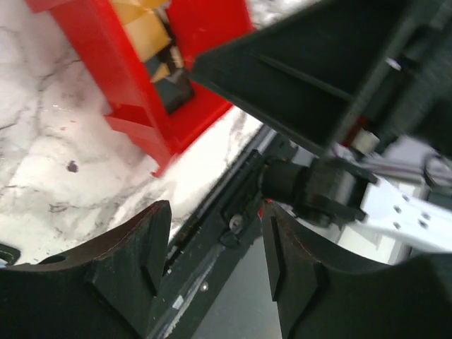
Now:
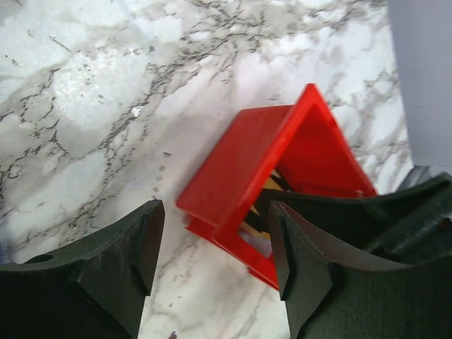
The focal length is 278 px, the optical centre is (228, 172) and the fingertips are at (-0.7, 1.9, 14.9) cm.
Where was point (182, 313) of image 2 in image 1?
[80, 142]
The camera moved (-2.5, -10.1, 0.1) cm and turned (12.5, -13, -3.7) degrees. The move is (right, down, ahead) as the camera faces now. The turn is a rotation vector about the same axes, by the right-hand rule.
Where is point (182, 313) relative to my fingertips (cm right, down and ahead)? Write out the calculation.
In image 1: (80, 142)
Lens distortion: small
Corrected for the turn = (80, 142) rotated by (-12.5, 13, 3.7) degrees = (154, 196)
Parallax in y = 196 - 313 = -117 px
Pixels from centre = 196 - 172 = 24 px
Depth = (focal length * move down - pixels from centre * move ahead) / parallax = (278 * (-10.1) - 24 * 0.1) / (-117) = (-2807.8 - 2.4) / (-117) = -2810.2 / (-117) = 24.0 cm
Right of the camera = (x - centre x) * depth / focal length = (182 - 228) * 24.0 / 278 = -4.0 cm
Down from the camera = (y - centre y) * depth / focal length = (313 - 172) * 24.0 / 278 = 12.2 cm
Offset = (right, down, depth) - fingertips = (-4.0, 12.2, 24.0) - (-0.7, 1.9, 14.9) = (-3.3, 10.3, 9.1) cm
Would closing now pinch that exact spot? no
